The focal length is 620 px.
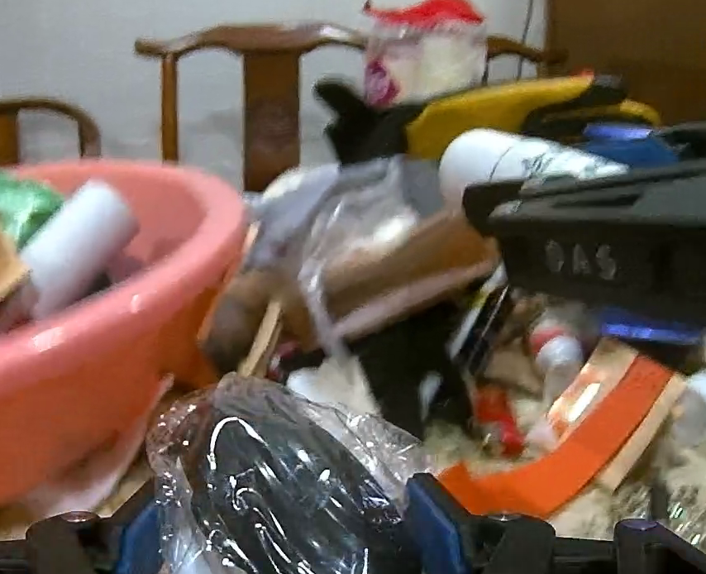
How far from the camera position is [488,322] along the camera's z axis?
35.9 centimetres

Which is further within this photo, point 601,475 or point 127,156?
point 127,156

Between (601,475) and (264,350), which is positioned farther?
(264,350)

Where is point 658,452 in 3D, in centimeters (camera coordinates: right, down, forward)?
(16.4, 8.3, 29.3)

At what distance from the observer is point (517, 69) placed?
1.518 metres

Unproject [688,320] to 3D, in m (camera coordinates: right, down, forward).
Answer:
(0.062, 0.005, 0.102)

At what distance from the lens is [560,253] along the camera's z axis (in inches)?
5.08

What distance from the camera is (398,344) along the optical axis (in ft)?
1.080

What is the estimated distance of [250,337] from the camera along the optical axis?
13.72 inches

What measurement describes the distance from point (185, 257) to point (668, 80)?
3.991 ft

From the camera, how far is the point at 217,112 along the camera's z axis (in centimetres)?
145.6

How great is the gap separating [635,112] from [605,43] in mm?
1104

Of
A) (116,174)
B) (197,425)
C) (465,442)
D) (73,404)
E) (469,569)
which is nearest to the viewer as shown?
(469,569)

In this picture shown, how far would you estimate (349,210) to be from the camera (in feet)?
1.150

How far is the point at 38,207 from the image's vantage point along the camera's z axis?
365 mm

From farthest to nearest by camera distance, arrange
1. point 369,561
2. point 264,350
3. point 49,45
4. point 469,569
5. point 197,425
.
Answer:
1. point 49,45
2. point 264,350
3. point 197,425
4. point 369,561
5. point 469,569

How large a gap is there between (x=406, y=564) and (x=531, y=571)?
0.050 meters

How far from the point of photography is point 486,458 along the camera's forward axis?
29.2 centimetres

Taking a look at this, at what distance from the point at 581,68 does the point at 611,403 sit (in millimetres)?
1383

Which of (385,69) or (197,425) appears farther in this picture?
(385,69)

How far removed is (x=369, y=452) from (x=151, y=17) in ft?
4.850

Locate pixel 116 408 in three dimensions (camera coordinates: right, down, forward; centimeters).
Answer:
(-10.1, 5.2, 25.0)

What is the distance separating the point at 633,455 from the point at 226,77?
1371mm
